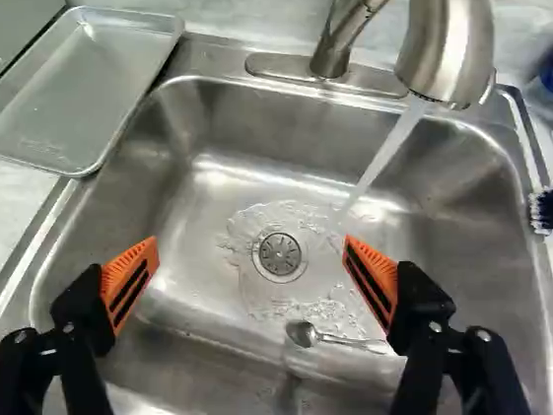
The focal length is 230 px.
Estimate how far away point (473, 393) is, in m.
0.088
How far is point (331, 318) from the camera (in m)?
0.413
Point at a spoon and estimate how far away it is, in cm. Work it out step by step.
Pixel: (302, 331)
Edge pixels: (286, 329), (381, 353)
Span in the image = √((381 - 286)² + (353 - 329)²) = 98 px
True span ≈ 16.1 cm
Distance from the camera = focal length × true span / span in the image = 230 × 16.1 / 98 = 37.8 cm
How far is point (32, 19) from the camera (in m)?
0.369
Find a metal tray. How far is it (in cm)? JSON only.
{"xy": [56, 113], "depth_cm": 35.1}
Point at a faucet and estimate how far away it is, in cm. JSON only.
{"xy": [444, 65], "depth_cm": 13.0}
